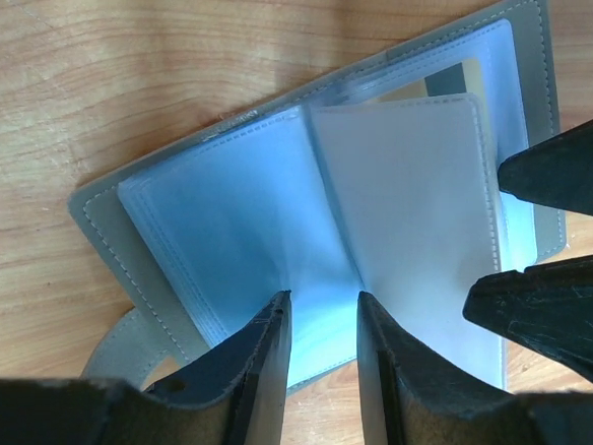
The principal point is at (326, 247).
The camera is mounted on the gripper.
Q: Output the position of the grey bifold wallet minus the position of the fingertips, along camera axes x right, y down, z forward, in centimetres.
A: (0.1, -3.3, -0.9)
